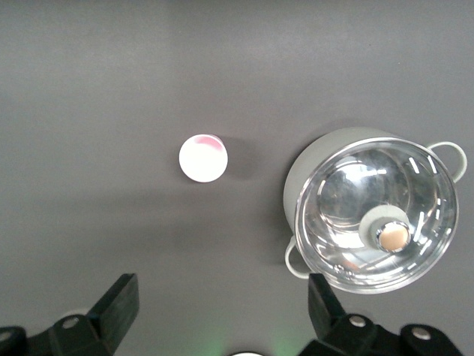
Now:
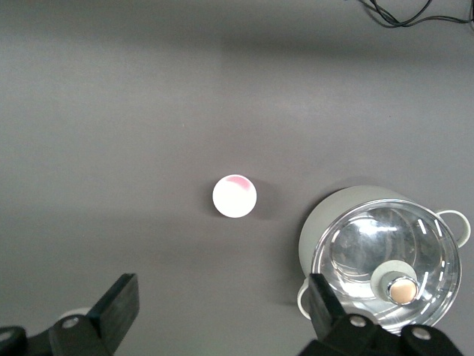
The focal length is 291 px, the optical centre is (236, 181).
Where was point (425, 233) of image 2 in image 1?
[417, 171]
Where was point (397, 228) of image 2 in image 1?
[387, 170]
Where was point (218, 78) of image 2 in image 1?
[169, 26]
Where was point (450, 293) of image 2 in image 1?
[449, 230]
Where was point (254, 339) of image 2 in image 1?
[251, 302]
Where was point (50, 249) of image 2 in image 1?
[26, 240]
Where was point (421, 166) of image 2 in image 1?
[409, 98]
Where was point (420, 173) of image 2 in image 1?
[409, 106]
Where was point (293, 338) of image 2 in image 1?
[291, 296]
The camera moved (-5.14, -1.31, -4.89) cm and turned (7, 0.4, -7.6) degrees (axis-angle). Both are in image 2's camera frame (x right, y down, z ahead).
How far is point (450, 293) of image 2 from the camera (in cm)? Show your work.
Match in image 1: (449, 230)
Lens distortion: small
Corrected for the turn = (449, 230) rotated by (-7, -0.4, 7.6) degrees = (442, 296)
Shift in x = 442 - 450 = -8 px, too small to triangulate
Depth ≈ 48.0 cm
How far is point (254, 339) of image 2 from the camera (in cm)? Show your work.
Match in image 1: (251, 302)
Lens distortion: small
Corrected for the turn = (251, 302) rotated by (-7, -0.4, 7.6) degrees = (230, 347)
Shift in x = 230 - 254 = -24 px
Pixels from centre = 230 - 236 = -6 px
Depth = (focal length * move right - pixels from centre * move ahead) / shift = (291 * (-5.14) - (-6) * (-4.89)) / (-24) = (-1495.74 - 29.34) / (-24) = -1525.08 / (-24) = 63.5 cm
